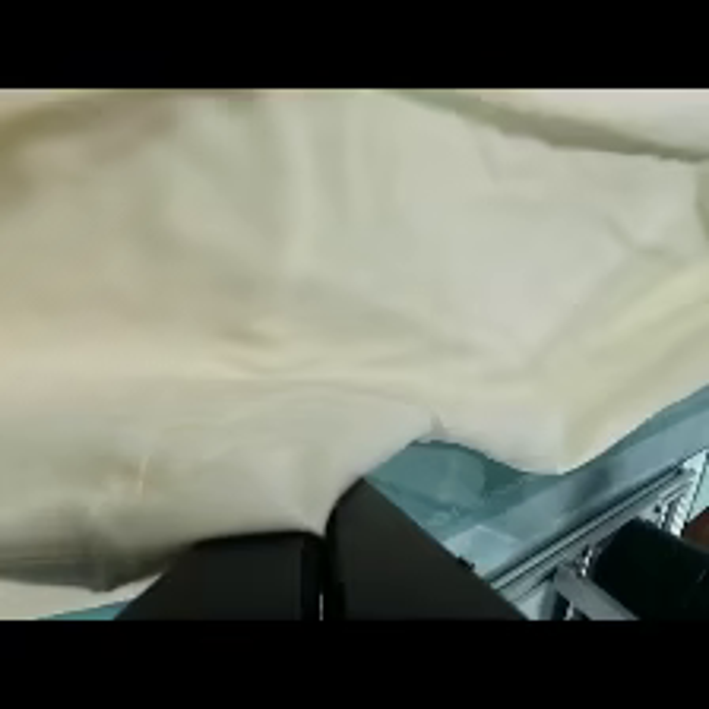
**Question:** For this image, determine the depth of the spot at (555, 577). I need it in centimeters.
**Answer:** about 59.7 cm

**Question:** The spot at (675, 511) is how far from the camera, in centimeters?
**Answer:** about 82.0 cm

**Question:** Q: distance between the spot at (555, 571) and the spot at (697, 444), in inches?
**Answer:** about 12.3 in

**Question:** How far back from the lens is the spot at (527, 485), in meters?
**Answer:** about 0.531 m

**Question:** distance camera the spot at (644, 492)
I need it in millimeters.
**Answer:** about 715 mm

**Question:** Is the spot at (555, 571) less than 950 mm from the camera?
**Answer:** yes

